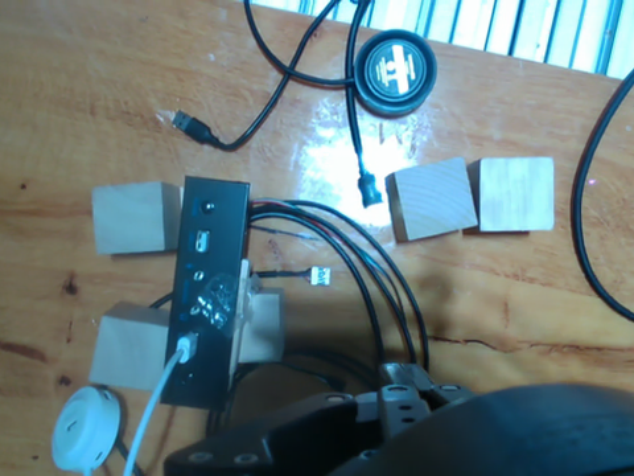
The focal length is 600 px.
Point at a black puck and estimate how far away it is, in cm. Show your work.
Position in the image: (395, 58)
Edge pixels: (395, 31), (395, 115)
Size in the image = 115 - 31 = 84 px
Physical size ≈ 6.1 cm
Distance = focal length · physical size / size in the image = 600 · 6.1 / 84 = 43.6 cm
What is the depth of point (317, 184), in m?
0.459
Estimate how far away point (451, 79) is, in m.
0.454
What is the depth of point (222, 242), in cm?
38.0
